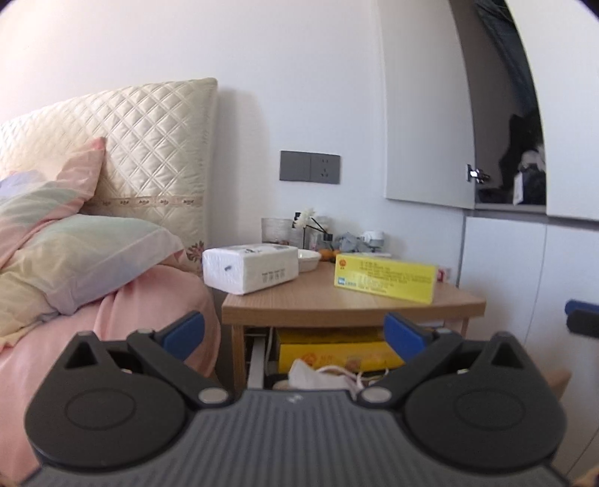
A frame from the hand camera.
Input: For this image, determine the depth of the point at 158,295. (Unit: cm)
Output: 40.8 centimetres
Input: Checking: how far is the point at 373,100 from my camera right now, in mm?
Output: 760 millimetres
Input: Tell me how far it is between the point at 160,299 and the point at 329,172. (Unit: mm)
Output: 577 millimetres
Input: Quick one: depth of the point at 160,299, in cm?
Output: 40.1 centimetres
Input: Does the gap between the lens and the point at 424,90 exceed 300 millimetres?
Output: Yes
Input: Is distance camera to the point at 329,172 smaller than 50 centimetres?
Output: No
